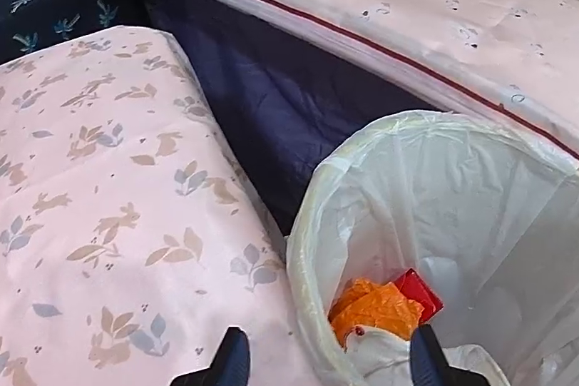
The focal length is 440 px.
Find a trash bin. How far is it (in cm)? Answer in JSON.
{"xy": [541, 264], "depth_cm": 34.9}
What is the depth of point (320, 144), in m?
0.70
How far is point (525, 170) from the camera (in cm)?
32.2
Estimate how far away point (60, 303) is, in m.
0.21
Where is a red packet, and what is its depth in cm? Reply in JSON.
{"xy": [406, 277], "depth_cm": 41.4}
